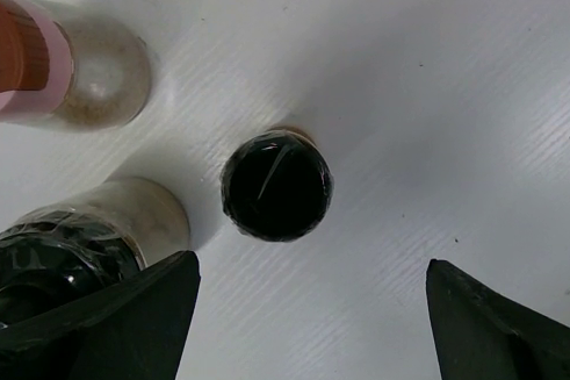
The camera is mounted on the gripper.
fingertip-to-spice jar @ column 41, row 63 lateral offset - 4 inches left
fingertip approach offset of the spice jar @ column 41, row 63 - 2 inches
